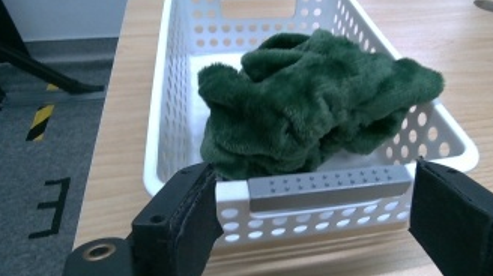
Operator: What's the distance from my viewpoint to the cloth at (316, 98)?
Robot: Approximately 6.9 in
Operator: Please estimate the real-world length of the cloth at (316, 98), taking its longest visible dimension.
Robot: Approximately 5.9 in
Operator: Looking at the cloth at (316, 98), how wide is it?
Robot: Approximately 3.2 in
